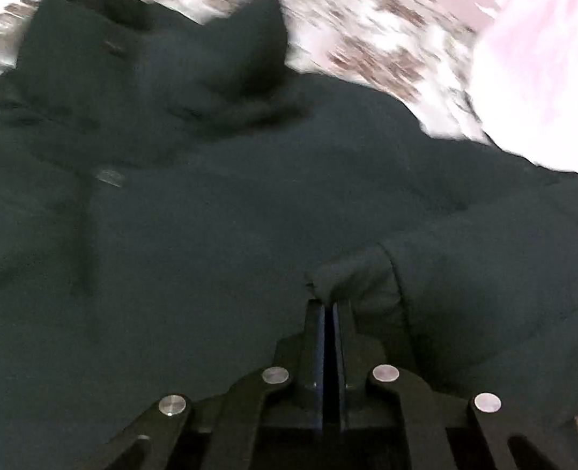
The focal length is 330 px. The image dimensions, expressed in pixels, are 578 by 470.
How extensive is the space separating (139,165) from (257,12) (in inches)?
5.35

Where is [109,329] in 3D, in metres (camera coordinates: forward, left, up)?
(0.143, 0.091, -0.047)

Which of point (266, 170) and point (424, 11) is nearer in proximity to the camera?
point (266, 170)

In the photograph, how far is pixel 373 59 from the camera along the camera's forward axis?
0.435 metres

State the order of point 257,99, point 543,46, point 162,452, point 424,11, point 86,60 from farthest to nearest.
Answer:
1. point 424,11
2. point 543,46
3. point 257,99
4. point 86,60
5. point 162,452

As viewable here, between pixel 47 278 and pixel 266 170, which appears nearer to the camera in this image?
pixel 47 278

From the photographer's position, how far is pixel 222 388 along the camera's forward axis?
12.7cm

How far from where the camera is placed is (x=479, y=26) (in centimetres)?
69.6

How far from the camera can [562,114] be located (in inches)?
15.19

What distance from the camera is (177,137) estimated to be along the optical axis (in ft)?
0.686

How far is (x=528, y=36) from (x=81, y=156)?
27.47 inches

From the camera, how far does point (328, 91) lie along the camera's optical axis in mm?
264

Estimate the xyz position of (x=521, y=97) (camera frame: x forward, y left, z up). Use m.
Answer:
(0.441, -0.407, 0.245)

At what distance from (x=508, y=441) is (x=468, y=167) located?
24.9 centimetres

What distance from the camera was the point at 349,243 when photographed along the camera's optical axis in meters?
0.190

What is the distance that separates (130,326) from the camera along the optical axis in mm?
146

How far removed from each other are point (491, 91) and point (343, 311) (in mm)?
533

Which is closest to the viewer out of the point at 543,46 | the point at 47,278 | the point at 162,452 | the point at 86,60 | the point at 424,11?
the point at 162,452

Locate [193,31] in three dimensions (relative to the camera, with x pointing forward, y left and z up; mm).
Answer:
(198, 73, 144)

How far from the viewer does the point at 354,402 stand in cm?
7.1

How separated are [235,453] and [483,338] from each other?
15.2cm

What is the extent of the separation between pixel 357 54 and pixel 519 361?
453 millimetres

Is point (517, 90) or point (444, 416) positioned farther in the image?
point (517, 90)
